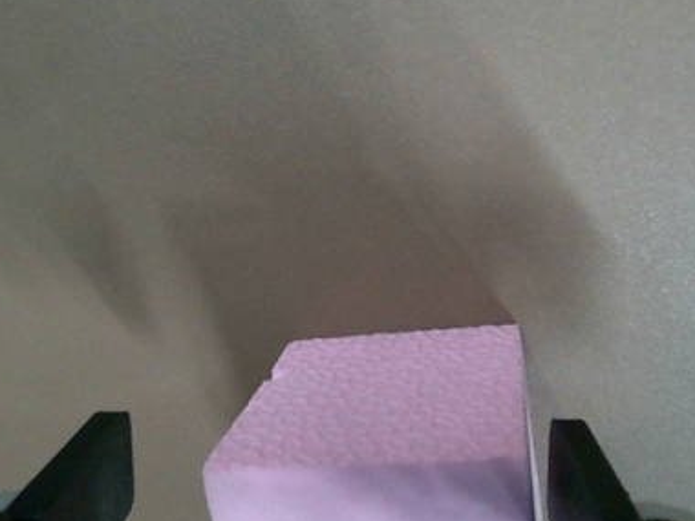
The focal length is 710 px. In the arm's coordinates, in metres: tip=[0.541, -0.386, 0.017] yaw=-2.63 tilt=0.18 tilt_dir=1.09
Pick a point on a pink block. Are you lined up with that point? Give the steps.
Pink block: at (370, 476)
Spot straight below the gripper: (341, 454)
Gap right in the picture ≈ 0.013 m
Gap up in the picture ≈ 0.018 m (measured in the arm's xy plane; from this camera angle, the point appears below the landing spot)
Picture right, in the arm's axes = (cos(yaw), sin(yaw)) = (cos(-2.63), sin(-2.63)) = (-0.872, -0.490)
Picture up, in the arm's axes = (-sin(yaw), cos(yaw)) = (0.490, -0.872)
Move = gap right × picture right + gap up × picture up = 0.013 × (-0.872, -0.490) + 0.018 × (0.490, -0.872) = (-0.003, -0.022) m
New position = tip + move = (0.541, -0.386) + (-0.003, -0.022) = (0.538, -0.408) m
Distance to move = √((-0.003)² + (-0.022)²) = 0.022 m
Lined up (within 0.02 m)? 0.022 ≥ 0.02, so no
